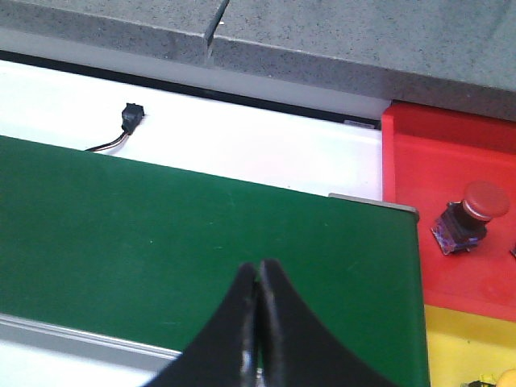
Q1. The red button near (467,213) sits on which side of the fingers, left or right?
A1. right

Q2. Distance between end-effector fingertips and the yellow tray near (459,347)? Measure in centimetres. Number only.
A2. 29.8

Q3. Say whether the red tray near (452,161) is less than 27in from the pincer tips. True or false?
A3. True

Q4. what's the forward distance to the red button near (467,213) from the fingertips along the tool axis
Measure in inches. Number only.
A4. 8.6

